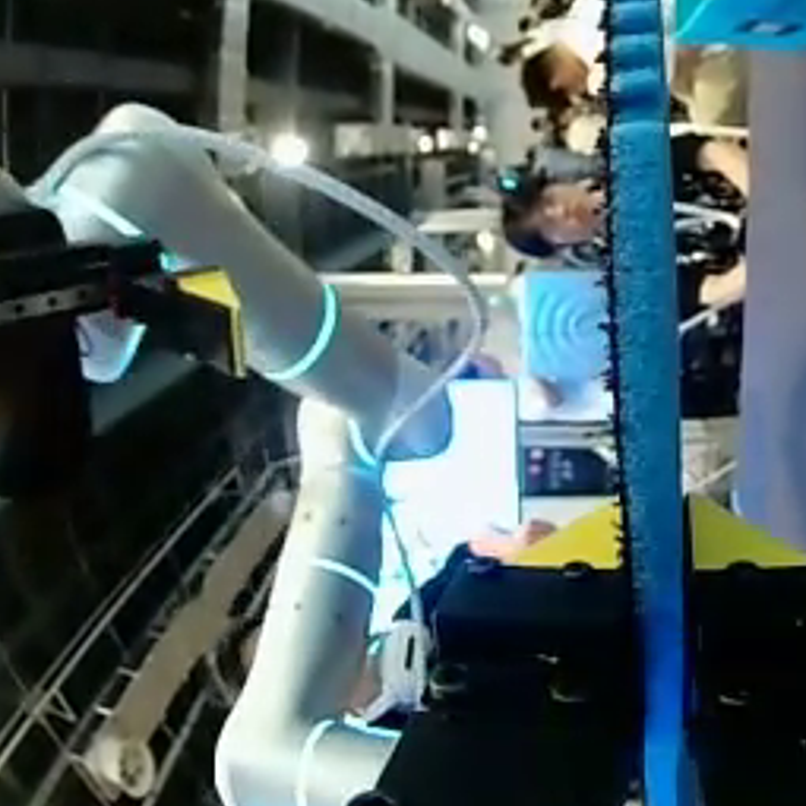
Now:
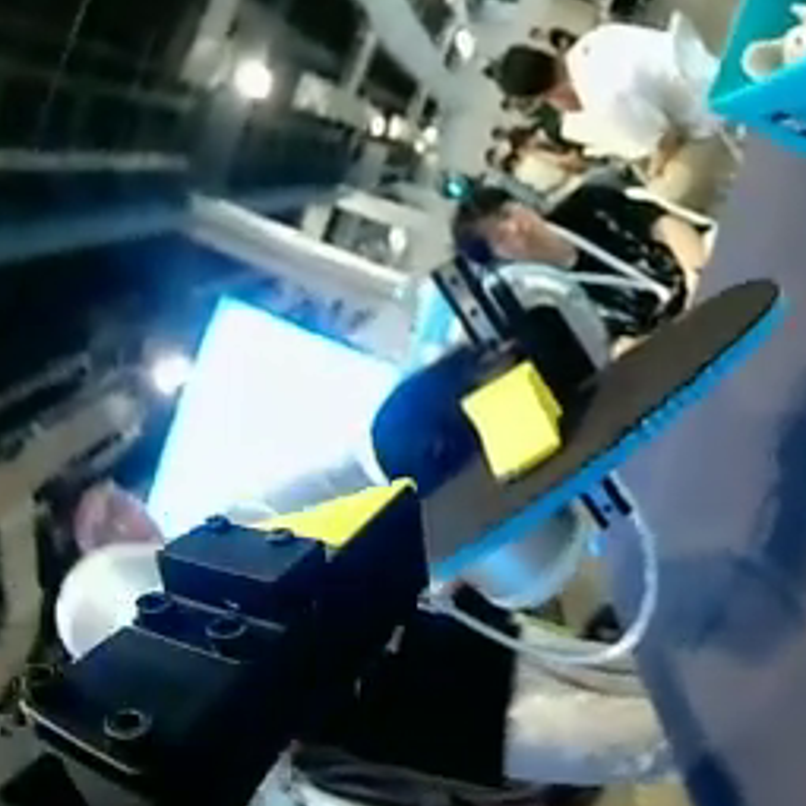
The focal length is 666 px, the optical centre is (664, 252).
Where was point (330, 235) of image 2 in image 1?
[420, 263]
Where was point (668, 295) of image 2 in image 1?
[737, 222]
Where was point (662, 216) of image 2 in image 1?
[704, 143]
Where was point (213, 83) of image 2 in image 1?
[252, 170]
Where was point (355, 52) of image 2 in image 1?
[377, 85]
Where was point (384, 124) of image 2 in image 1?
[431, 140]
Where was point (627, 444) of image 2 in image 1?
moved
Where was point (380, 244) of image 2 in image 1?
[472, 253]
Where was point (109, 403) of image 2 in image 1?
[270, 502]
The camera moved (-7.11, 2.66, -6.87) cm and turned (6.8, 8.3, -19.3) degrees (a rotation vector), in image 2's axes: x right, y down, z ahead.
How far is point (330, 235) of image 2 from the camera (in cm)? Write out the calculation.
Same point in image 1: (420, 263)
Lens distortion: too large to triangulate
Estimated depth ≈ 689.5 cm
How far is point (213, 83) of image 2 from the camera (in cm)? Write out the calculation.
Same point in image 1: (252, 170)
Lens distortion: too large to triangulate
Estimated depth ≈ 559.9 cm
